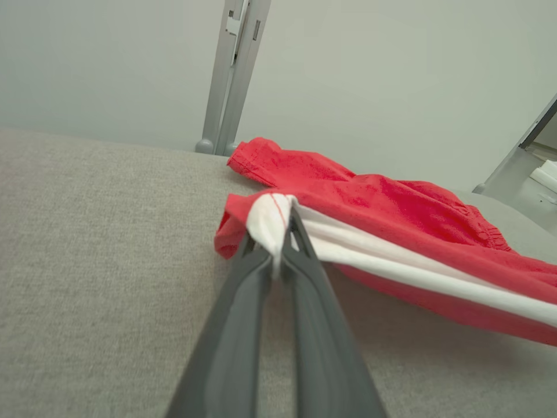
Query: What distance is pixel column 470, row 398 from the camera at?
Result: The camera is 18.9 cm from pixel column 470, row 398.
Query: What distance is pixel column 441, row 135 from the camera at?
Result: The camera is 84.1 cm from pixel column 441, row 135.
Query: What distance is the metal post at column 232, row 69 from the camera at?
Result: The camera is 56.0 cm from the metal post at column 232, row 69.
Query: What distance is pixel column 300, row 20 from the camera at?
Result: The camera is 53.4 cm from pixel column 300, row 20.
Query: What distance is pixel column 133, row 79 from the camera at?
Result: The camera is 51.3 cm from pixel column 133, row 79.
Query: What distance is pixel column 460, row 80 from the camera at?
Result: The camera is 73.3 cm from pixel column 460, row 80.
